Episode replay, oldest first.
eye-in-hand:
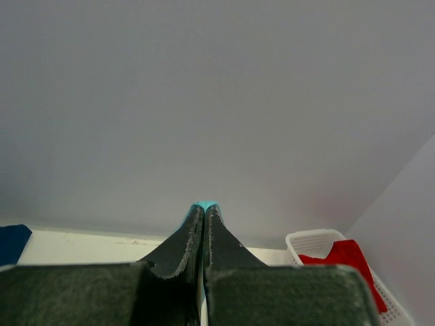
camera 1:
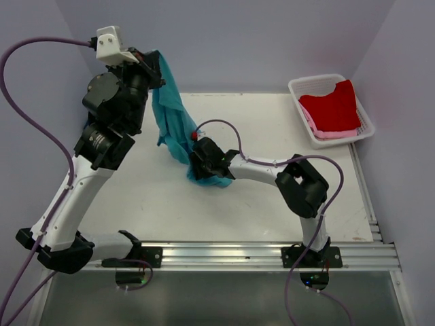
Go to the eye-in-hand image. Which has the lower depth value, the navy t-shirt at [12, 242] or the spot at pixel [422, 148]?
The navy t-shirt at [12, 242]

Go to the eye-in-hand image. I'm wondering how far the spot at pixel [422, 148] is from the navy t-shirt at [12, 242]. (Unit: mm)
Approximately 1098 millimeters

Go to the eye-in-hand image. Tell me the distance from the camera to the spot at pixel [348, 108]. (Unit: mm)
Approximately 630 millimeters

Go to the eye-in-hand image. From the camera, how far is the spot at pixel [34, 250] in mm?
Approximately 627 millimeters

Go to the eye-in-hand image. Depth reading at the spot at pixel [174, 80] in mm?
Approximately 514 millimeters

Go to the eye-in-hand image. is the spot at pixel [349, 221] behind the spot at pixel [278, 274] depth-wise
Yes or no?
Yes

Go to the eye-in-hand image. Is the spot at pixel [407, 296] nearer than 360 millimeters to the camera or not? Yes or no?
No

